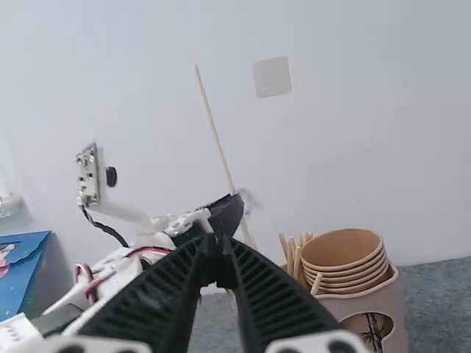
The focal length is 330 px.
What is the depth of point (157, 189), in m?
0.597
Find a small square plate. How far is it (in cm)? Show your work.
Location: (272, 77)
Edges: (269, 59), (275, 95)
Apparent size = √((275 - 269)² + (95 - 59)²) = 36 px
Physical size ≈ 5.4 cm
Depth = focal length × physical size / apparent size = 330 × 5.4 / 36 = 49.5 cm
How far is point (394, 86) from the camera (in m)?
0.493
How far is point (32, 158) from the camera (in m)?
0.610
